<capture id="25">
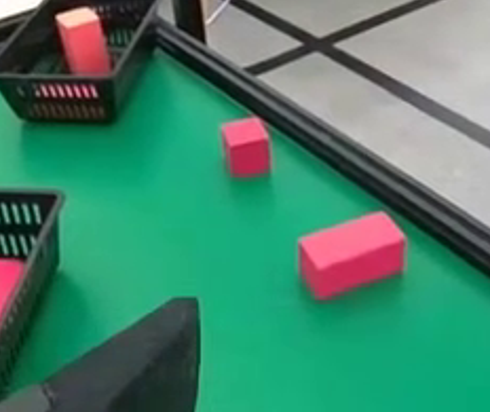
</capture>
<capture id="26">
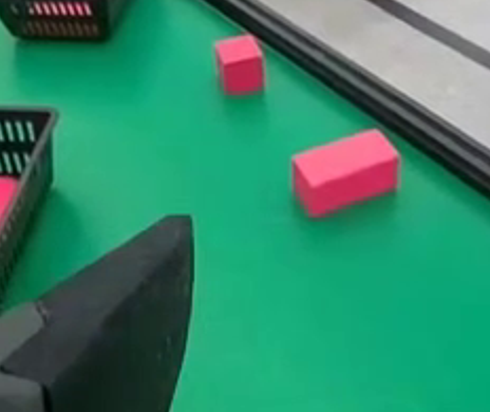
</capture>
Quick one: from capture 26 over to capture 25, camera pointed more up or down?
up
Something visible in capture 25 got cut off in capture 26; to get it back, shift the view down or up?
up
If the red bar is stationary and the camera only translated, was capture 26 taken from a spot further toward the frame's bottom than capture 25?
yes
